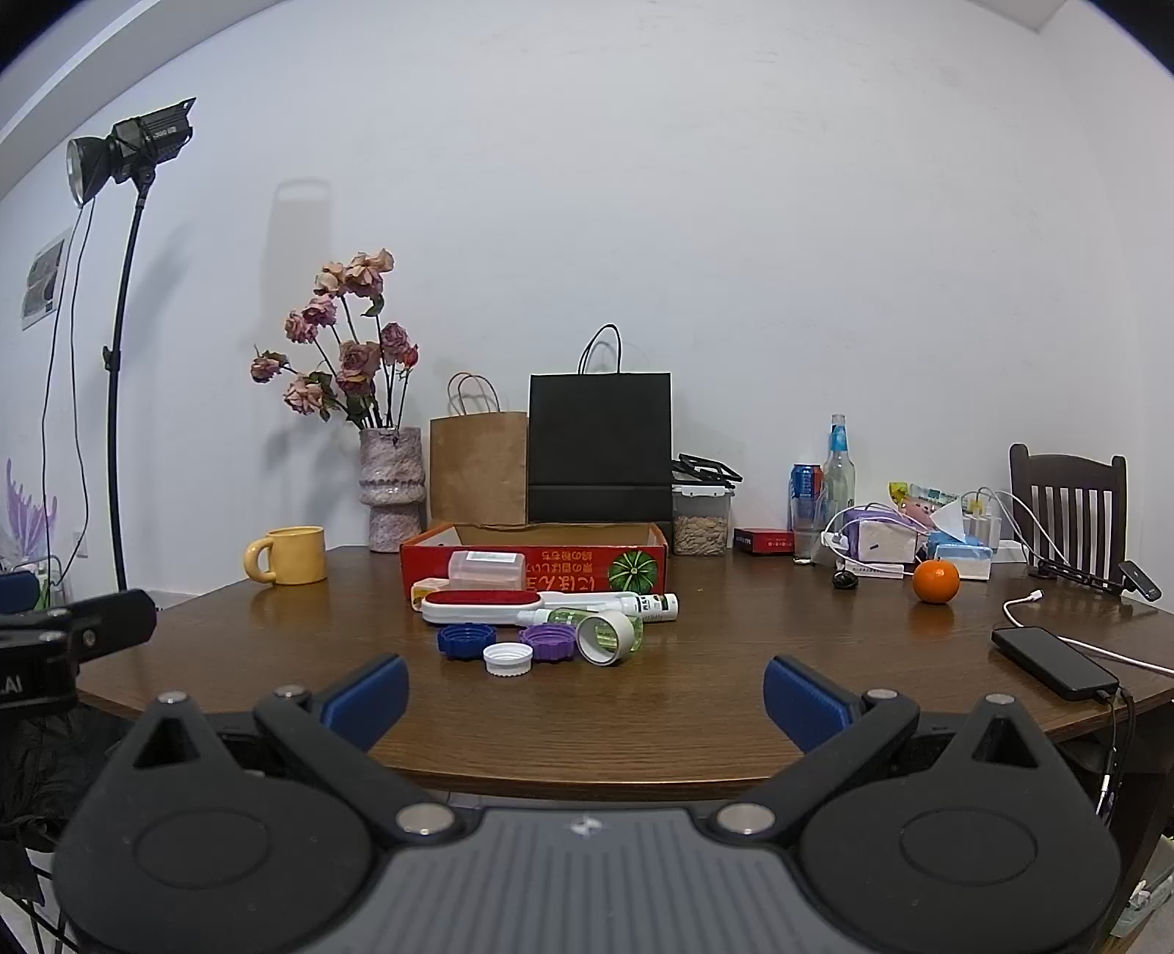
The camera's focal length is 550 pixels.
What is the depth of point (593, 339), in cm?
102.8
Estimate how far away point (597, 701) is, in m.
0.389
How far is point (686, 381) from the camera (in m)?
1.026
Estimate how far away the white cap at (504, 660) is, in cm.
44.0
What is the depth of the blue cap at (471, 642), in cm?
49.4
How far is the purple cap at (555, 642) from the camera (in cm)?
48.0
